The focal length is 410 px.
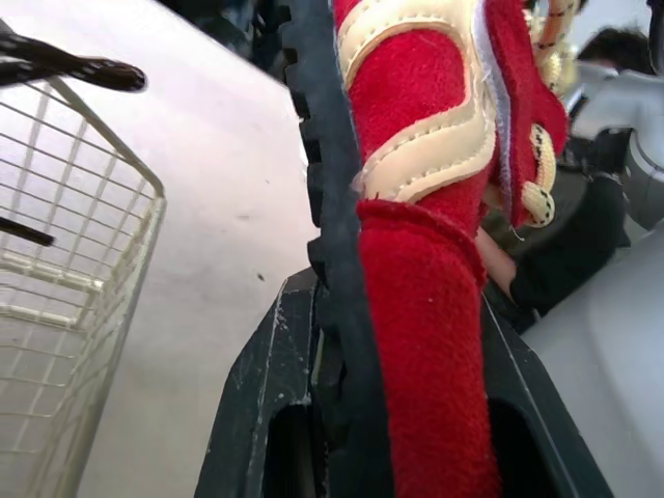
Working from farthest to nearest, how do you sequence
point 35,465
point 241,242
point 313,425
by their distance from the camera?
point 241,242
point 35,465
point 313,425

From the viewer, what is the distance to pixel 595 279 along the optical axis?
0.861 ft

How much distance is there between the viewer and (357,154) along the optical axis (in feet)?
0.225

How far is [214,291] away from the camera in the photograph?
0.949 feet

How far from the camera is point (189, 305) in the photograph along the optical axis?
0.268 m

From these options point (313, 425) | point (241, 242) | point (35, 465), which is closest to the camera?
point (313, 425)

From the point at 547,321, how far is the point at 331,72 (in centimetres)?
25.3

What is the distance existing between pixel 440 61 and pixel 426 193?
0.024 meters

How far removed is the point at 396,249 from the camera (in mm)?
57

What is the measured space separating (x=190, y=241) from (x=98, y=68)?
190mm

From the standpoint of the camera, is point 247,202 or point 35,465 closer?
point 35,465

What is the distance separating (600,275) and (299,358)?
0.262 m

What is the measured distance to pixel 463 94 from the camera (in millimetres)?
68

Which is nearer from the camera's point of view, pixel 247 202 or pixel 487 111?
pixel 487 111

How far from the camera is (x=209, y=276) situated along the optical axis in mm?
294

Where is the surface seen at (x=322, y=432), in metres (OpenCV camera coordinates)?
(-0.002, 0.027, 0.061)

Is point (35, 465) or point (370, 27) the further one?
point (35, 465)

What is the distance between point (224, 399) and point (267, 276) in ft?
0.895

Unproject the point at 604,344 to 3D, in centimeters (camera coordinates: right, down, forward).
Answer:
(14.4, 5.2, 22.1)

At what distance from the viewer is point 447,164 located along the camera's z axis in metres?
0.064

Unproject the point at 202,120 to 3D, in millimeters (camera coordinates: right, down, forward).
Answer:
(-135, -128, 409)

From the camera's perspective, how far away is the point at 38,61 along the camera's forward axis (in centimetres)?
11.7

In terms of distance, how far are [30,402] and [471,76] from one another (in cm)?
22.0
